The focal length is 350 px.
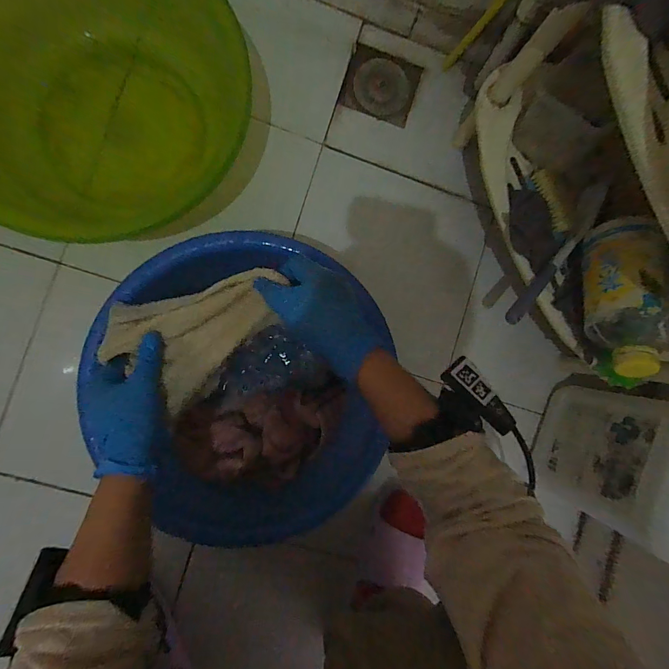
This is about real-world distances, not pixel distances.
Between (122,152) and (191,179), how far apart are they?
0.362 feet

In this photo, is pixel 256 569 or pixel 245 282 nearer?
pixel 245 282

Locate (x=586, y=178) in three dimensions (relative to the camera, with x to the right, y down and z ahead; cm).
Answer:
(35.3, -21.9, 49.7)

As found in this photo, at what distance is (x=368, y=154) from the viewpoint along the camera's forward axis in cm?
57.1

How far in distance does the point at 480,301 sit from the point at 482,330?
0.163ft

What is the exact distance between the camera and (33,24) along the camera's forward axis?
472mm

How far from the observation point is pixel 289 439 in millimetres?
482

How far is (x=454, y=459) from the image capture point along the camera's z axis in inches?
11.57

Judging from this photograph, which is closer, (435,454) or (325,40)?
(435,454)

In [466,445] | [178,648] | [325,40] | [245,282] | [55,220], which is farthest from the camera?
[325,40]

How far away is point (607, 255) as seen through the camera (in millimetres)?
435

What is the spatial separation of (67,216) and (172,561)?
0.50 m

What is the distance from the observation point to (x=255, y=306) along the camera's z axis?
0.36 metres

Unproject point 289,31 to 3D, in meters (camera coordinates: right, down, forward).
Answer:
(-0.069, -0.469, 0.549)

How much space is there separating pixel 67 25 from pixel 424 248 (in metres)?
0.59

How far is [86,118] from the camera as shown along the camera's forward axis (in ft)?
1.70

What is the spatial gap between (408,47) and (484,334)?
1.570 ft

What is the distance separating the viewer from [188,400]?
36.1cm

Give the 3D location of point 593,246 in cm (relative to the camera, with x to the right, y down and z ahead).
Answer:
(33.4, -11.4, 45.9)

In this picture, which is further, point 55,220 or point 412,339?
point 412,339

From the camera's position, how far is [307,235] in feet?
1.84

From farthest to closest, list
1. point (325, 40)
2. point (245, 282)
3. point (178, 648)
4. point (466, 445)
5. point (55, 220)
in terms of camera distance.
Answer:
1. point (325, 40)
2. point (178, 648)
3. point (55, 220)
4. point (245, 282)
5. point (466, 445)

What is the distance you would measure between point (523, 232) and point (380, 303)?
0.758 feet
